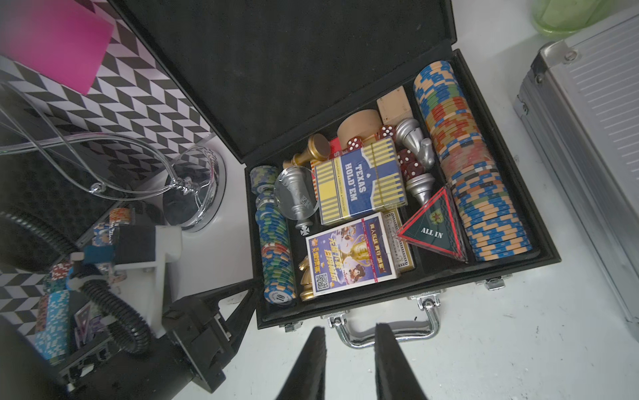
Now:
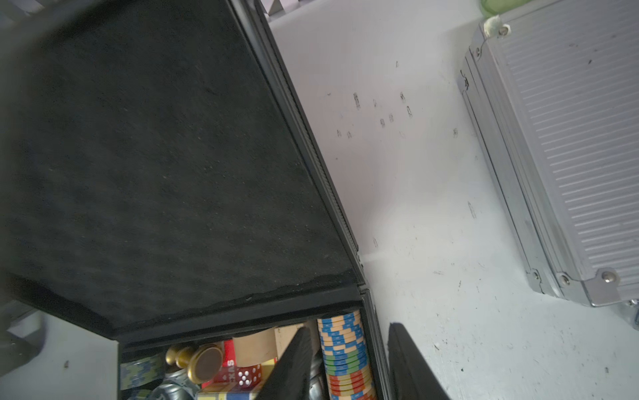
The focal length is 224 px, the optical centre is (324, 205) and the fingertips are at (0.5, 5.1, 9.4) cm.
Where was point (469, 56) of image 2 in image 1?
[528, 82]
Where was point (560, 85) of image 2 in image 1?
out of view
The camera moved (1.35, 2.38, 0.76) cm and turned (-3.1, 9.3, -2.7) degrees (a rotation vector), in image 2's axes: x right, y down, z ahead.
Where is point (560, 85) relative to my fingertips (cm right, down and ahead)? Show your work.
Same point in image 1: out of view, so can't triangulate
Depth by eye ≈ 14.9 cm
Right of the camera ≈ 15.7 cm
Down from the camera ≈ -7.5 cm
From the fingertips = (right, down, depth) − fingertips = (15.7, -7.5, 14.9) − (0.5, 5.1, 9.4) = (15.2, -12.6, 5.5) cm
Would the fingertips close on that exact spot? no
